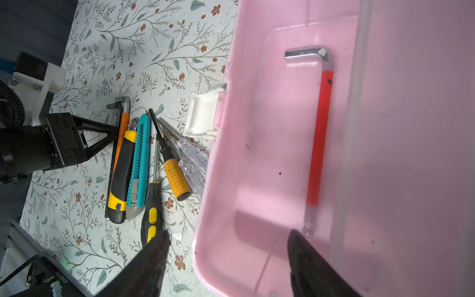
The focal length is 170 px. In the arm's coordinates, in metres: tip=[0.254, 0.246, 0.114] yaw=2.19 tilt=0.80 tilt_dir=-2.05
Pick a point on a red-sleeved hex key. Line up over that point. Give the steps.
Red-sleeved hex key: pixel (319, 133)
Going straight down, the gripper lands at: (265, 213)
Offset right in the picture: about 0.061 m
Offset up in the picture: about 0.075 m
Picture right, in the arm's axes = (cos(yaw), sin(yaw)) = (cos(2.19), sin(2.19)) = (-0.580, 0.814)
Picture up, in the arm's axes = (-sin(yaw), cos(yaw)) = (-0.814, -0.580)
Move = offset right * picture right + offset up * picture up = 0.061 * (-0.580, 0.814) + 0.075 * (-0.814, -0.580) = (-0.096, 0.006) m
New position = tip + move = (0.254, 0.246) + (-0.096, 0.006) = (0.158, 0.252) m
Distance to move = sqrt((-0.096)^2 + 0.006^2) = 0.096 m
Lined up to begin with (within 0.02 m)? 0.096 >= 0.02, so no
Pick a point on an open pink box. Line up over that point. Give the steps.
Open pink box: pixel (282, 128)
Going straight down, the gripper lands at: (265, 213)
Offset right in the picture: about 0.025 m
Offset up in the picture: about 0.087 m
Picture right, in the arm's axes = (cos(yaw), sin(yaw)) = (cos(2.19), sin(2.19)) = (-0.580, 0.814)
Picture up, in the arm's axes = (-sin(yaw), cos(yaw)) = (-0.814, -0.580)
Move = offset right * picture right + offset up * picture up = 0.025 * (-0.580, 0.814) + 0.087 * (-0.814, -0.580) = (-0.085, -0.030) m
New position = tip + move = (0.254, 0.246) + (-0.085, -0.030) = (0.169, 0.216) m
Distance to move = sqrt((-0.085)^2 + (-0.030)^2) = 0.090 m
Lined up to begin with (within 0.02 m)? 0.090 >= 0.02, so no
